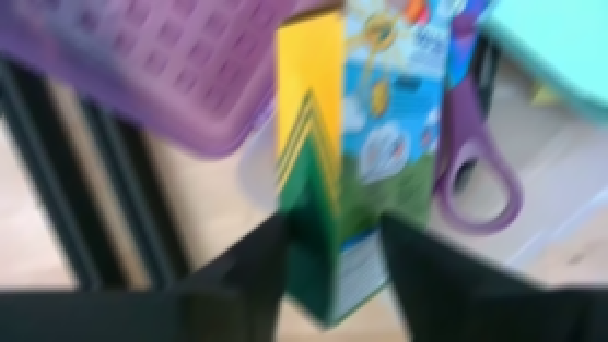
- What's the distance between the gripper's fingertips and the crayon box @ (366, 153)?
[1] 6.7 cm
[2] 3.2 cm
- 2
